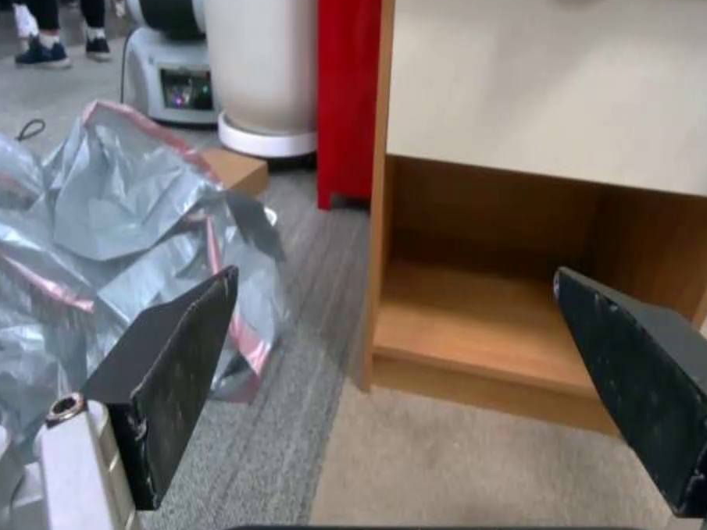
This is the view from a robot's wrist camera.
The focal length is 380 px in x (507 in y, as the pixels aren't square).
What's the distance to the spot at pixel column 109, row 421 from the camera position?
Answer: ~72 millimeters
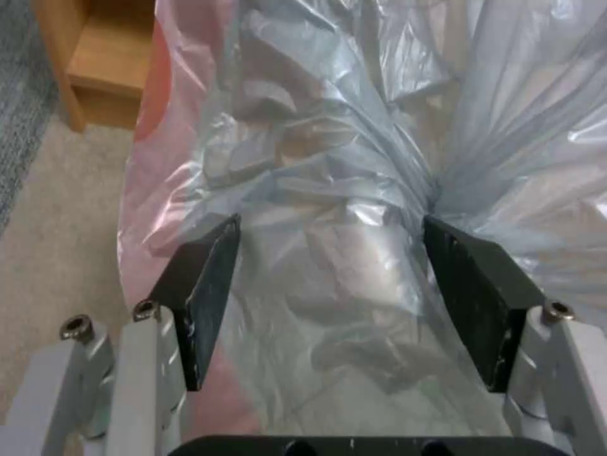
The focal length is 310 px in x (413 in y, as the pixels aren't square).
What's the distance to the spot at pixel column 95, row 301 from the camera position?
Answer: ~324 millimeters
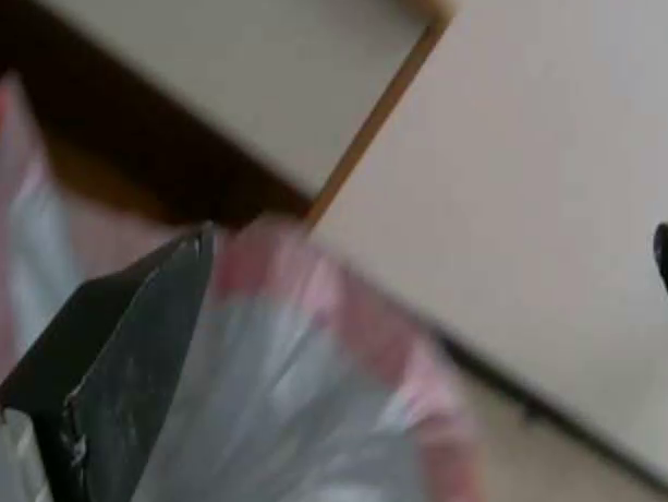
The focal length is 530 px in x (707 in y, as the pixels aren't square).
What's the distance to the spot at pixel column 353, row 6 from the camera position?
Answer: ~378 millimeters
